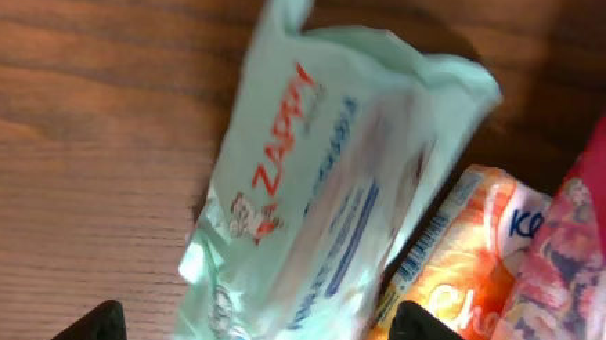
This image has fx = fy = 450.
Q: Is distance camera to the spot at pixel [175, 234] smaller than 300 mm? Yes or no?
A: yes
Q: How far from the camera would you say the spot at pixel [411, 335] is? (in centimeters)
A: 8 cm
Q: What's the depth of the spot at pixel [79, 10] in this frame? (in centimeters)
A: 14 cm
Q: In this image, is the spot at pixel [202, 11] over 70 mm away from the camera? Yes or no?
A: yes
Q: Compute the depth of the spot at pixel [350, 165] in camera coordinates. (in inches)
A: 4 in
